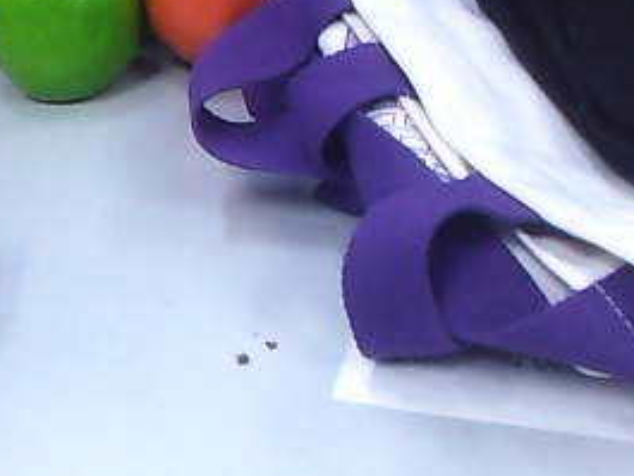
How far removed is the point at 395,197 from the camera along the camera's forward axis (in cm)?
32.3

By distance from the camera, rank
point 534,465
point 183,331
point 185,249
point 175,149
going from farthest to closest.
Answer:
point 175,149 → point 185,249 → point 183,331 → point 534,465

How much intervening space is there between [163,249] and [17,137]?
12.9 centimetres

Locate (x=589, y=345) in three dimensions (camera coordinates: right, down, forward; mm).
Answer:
(74, 29, 299)

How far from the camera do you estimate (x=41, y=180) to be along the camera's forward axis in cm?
45.9

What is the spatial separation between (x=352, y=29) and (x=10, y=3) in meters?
0.177

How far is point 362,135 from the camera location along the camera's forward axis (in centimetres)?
36.8

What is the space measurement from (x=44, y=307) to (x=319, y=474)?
129mm

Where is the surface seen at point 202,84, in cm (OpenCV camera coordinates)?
(-4.3, -5.7, 41.1)

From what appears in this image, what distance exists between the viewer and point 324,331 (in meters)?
0.361

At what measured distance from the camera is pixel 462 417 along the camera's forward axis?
32.1cm

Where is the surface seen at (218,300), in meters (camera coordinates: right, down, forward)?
(-0.034, 0.022, 0.379)

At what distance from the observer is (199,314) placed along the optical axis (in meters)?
0.372

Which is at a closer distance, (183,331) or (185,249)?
(183,331)

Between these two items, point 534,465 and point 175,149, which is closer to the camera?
point 534,465

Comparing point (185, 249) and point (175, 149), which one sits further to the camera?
point (175, 149)

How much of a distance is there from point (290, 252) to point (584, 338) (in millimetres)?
135

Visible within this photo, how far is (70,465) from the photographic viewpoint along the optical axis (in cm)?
30.9

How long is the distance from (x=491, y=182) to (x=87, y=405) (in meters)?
0.141

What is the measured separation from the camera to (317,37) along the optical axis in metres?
0.414

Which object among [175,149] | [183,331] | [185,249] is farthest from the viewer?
[175,149]

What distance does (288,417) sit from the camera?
1.062ft
